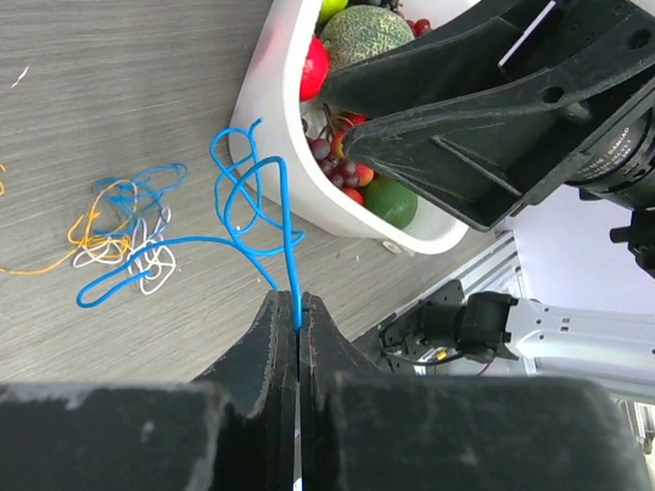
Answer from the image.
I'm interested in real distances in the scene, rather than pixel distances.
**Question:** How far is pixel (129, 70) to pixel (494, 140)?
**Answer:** 37.0 centimetres

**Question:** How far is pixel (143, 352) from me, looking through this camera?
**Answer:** 43.9 centimetres

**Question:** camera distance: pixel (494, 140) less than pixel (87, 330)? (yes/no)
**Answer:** Yes

